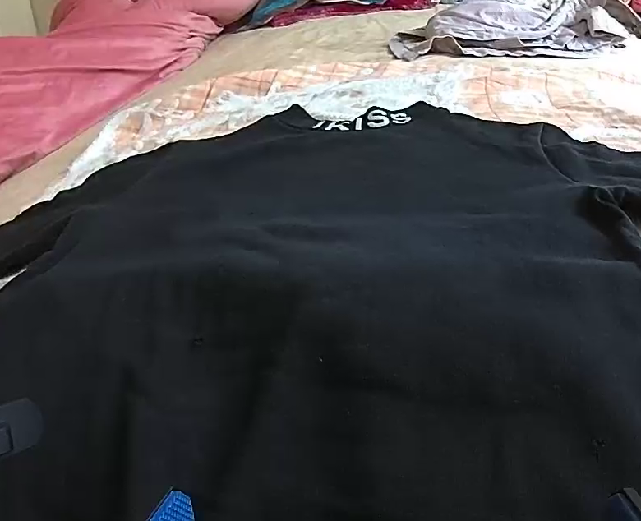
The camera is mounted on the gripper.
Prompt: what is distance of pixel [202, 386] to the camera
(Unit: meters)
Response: 0.220

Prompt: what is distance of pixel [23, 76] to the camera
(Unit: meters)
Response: 0.764

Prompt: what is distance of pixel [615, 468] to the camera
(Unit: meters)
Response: 0.147

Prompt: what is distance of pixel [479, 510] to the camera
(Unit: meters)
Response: 0.152

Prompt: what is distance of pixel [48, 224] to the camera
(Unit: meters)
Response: 0.426

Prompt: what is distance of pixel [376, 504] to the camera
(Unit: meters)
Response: 0.164

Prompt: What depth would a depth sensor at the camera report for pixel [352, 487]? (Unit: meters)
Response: 0.170

